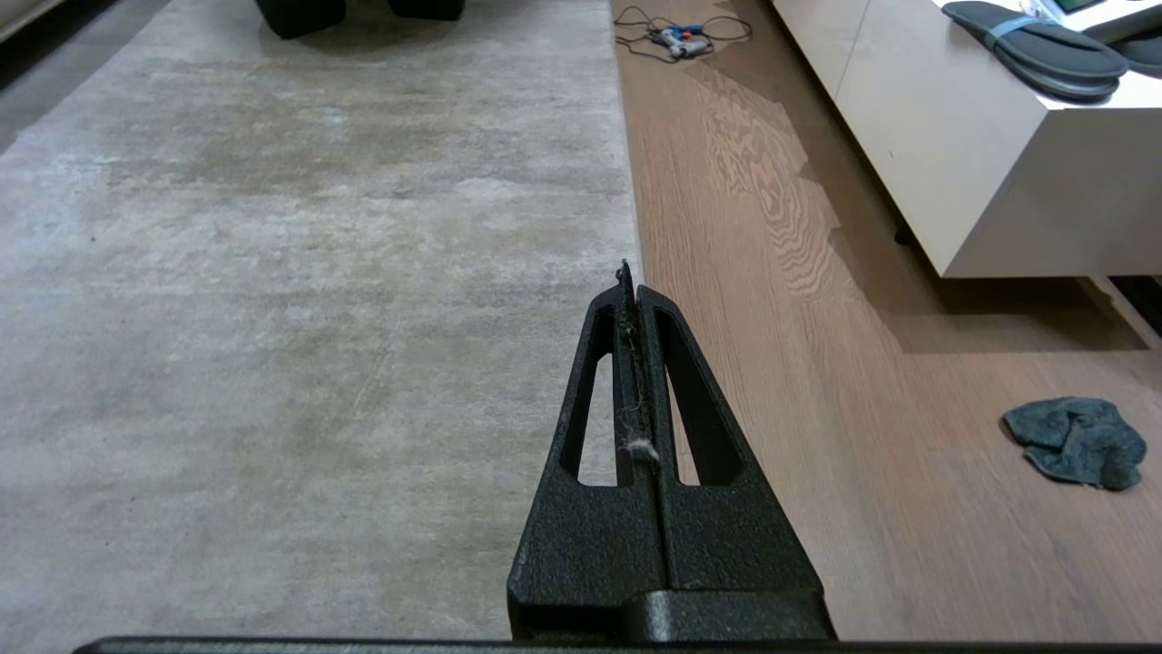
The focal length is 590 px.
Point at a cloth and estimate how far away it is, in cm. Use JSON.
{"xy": [1075, 443], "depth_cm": 81.9}
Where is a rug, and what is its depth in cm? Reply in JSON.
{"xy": [272, 300], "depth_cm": 103.3}
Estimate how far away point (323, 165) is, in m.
1.30
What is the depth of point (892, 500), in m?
0.81
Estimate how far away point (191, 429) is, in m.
0.87
